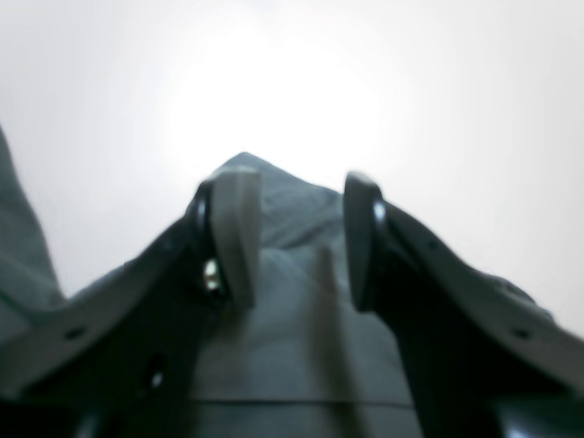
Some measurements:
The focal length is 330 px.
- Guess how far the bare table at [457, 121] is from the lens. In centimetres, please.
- The camera is 21.8 centimetres from the bare table at [457, 121].
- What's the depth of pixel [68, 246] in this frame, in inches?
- Roughly 6.7 inches.
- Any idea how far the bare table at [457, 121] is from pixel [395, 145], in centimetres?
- 4.9 centimetres or so.
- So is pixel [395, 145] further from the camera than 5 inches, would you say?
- Yep
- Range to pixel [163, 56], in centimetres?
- 18.7 centimetres, roughly.
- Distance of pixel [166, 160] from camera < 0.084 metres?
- Nope
